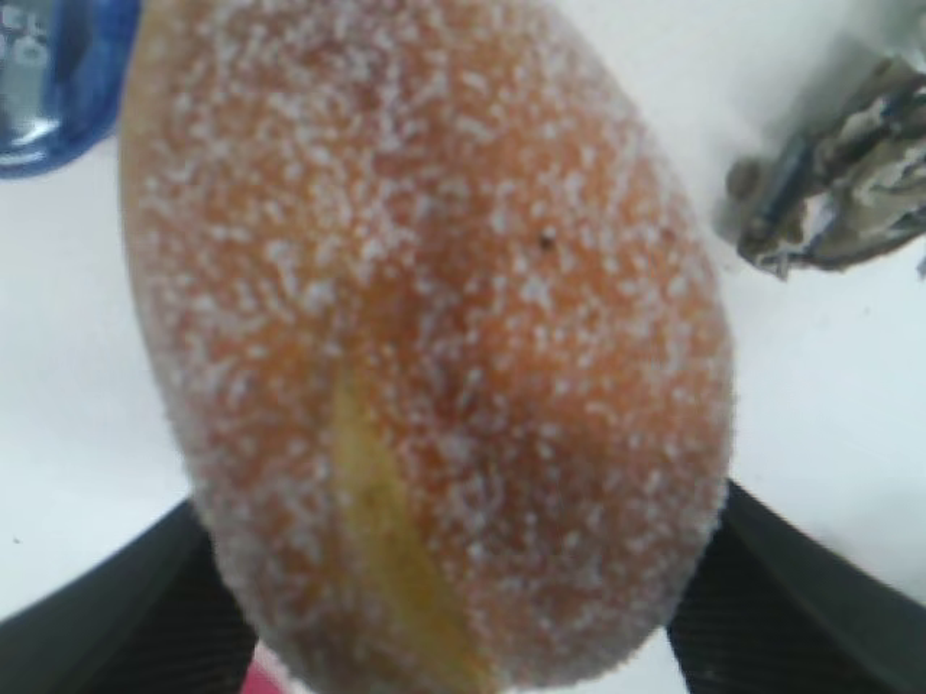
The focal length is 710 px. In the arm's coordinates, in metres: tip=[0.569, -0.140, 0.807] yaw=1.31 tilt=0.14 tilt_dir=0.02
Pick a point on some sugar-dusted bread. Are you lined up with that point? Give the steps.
Sugar-dusted bread: at (434, 333)
Where the gripper would land: (454, 414)
Offset right in the image ≈ -0.005 m
Offset up in the image ≈ 0.048 m
Image right, in the arm's axes = (cos(yaw), sin(yaw)) = (cos(1.31), sin(1.31)) = (0.258, 0.966)
Image up, in the arm's axes = (-sin(yaw), cos(yaw)) = (-0.966, 0.258)
Move = offset right × image right + offset up × image up = -0.005 × (0.258, 0.966) + 0.048 × (-0.966, 0.258) = (-0.048, 0.008) m
New position = tip + move = (0.569, -0.140) + (-0.048, 0.008) = (0.521, -0.132) m
Length of the move = √((-0.048)² + 0.008²) = 0.049 m
Lined up (within 0.02 m)? 0.049 ≥ 0.02, so no
